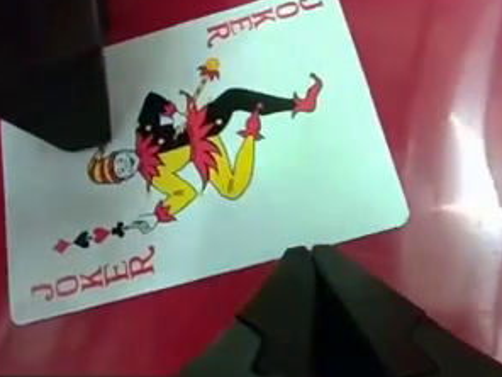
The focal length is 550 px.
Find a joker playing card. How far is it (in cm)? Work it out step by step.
Location: (278, 182)
Edge pixels: (5, 198), (372, 100)
Size in the image = sqrt((372 - 5)^2 + (198 - 100)^2) = 380 px
True size ≈ 8.6 cm
Depth = focal length * true size / size in the image = 550 * 8.6 / 380 = 12.4 cm
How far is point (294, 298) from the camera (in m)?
0.08
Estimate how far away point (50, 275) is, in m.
0.12
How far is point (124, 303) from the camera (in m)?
0.11
